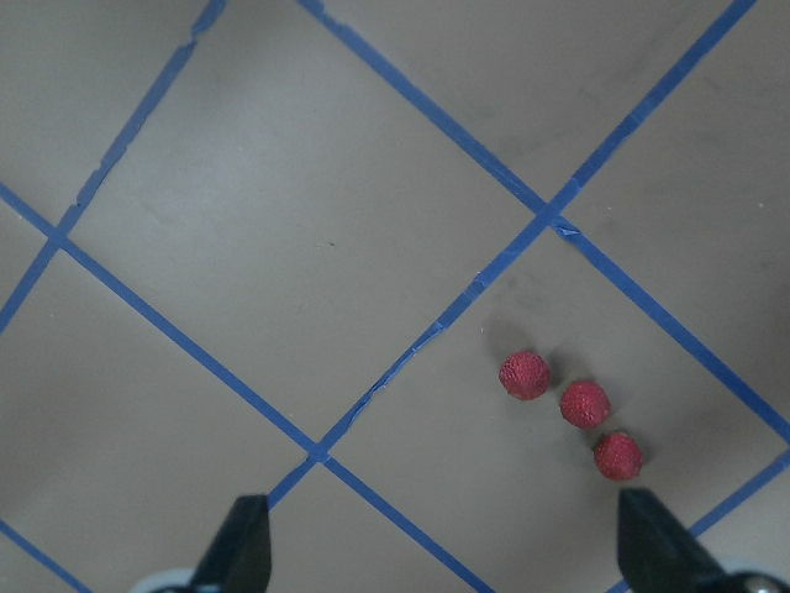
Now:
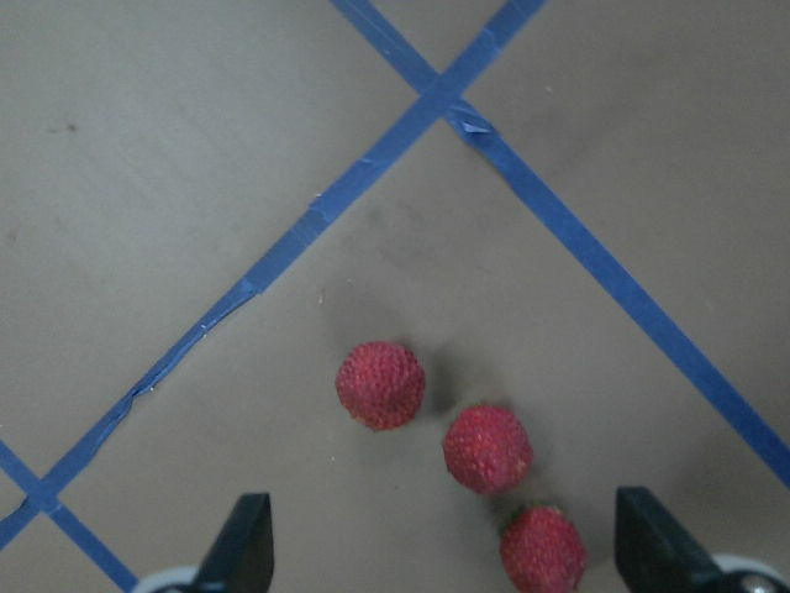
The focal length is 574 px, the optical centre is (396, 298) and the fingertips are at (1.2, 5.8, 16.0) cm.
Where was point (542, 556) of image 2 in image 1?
[620, 458]
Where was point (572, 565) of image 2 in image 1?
[635, 461]
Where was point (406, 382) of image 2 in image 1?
[542, 374]
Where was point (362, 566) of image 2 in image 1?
[510, 476]
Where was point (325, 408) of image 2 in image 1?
[488, 389]
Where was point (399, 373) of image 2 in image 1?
[538, 369]
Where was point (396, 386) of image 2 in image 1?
[538, 377]
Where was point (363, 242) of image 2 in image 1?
[506, 297]
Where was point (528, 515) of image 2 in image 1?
[609, 438]
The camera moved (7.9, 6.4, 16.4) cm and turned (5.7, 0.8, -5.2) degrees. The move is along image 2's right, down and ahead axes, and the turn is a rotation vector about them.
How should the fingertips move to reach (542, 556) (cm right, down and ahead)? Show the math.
Match in image 1: (620, 458)
Lens distortion: small
With the camera's turn undone = (620, 458) rotated by (-5.7, -0.8, 5.2) degrees = (600, 541)
Disparity in x = 600 - 542 = 58 px
Pixels from centre = 600 - 396 = 204 px
Depth = (focal length * move right - pixels from centre * move ahead) / disparity = (574 * 7.9 - 204 * 16.4) / 58 = (4534.6 - 3345.6) / 58 = 1189 / 58 = 20.5 cm
Right of the camera = (x - centre x) * depth / focal length = (542 - 396) * 20.5 / 574 = 5.2 cm
Down from the camera = (y - centre y) * depth / focal length = (556 - 298) * 20.5 / 574 = 9.2 cm
From the fingertips = (right, down, depth) - fingertips = (5.2, 9.2, 20.5) - (1.2, 5.8, 16.0) = (4.0, 3.4, 4.5) cm
Between the fingers? no
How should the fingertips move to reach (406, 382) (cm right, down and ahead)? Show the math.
Match in image 1: (542, 374)
Lens distortion: small
With the camera's turn undone = (542, 374) rotated by (-5.7, -0.8, 5.2) degrees = (526, 446)
Disparity in x = 526 - 406 = 120 px
Pixels from centre = 526 - 396 = 130 px
Depth = (focal length * move right - pixels from centre * move ahead) / disparity = (574 * 7.9 - 130 * 16.4) / 120 = (4534.6 - 2132) / 120 = 2402.6 / 120 = 20.0 cm
Right of the camera = (x - centre x) * depth / focal length = (406 - 396) * 20.0 / 574 = 0.3 cm
Down from the camera = (y - centre y) * depth / focal length = (382 - 298) * 20.0 / 574 = 2.9 cm
From the fingertips = (right, down, depth) - fingertips = (0.3, 2.9, 20.0) - (1.2, 5.8, 16.0) = (-0.9, -2.9, 4.0) cm
Between the fingers? no
